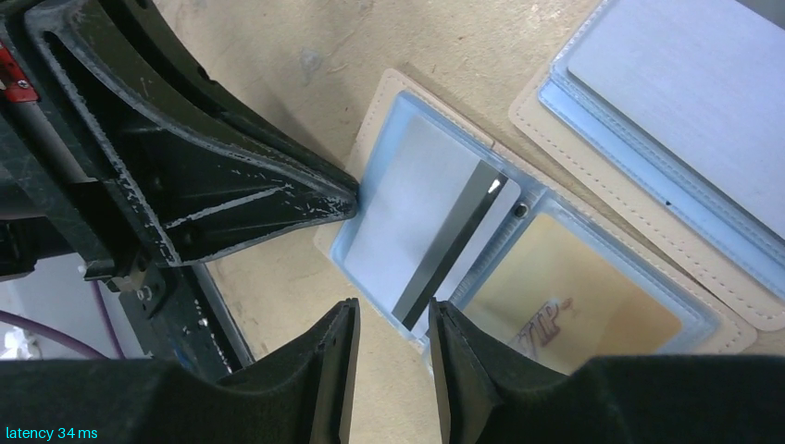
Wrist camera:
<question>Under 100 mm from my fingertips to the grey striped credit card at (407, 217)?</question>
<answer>Yes</answer>
